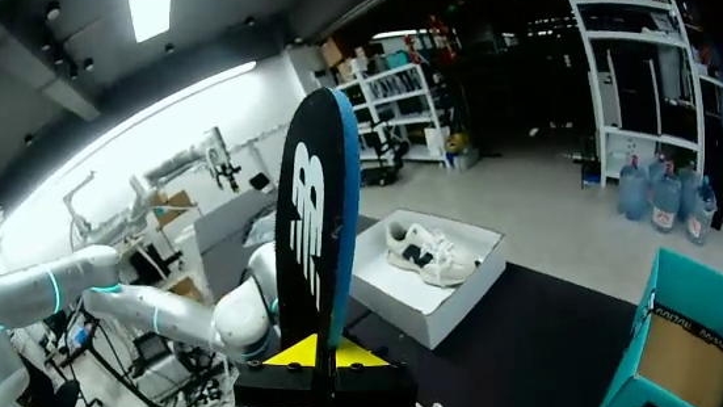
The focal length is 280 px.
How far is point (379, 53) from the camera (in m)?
3.88
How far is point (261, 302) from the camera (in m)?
0.47
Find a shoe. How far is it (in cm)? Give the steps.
Position in the image: (417, 250)
Opposite edges: (418, 273), (439, 232)
Apparent size = sqrt((439 - 418)**2 + (273 - 232)**2) = 46 px
True size ~ 11.5 cm
Depth = focal length * true size / apparent size = 280 * 11.5 / 46 = 70.0 cm
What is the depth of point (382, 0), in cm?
286.5
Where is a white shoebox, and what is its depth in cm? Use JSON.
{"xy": [385, 298], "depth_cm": 55.6}
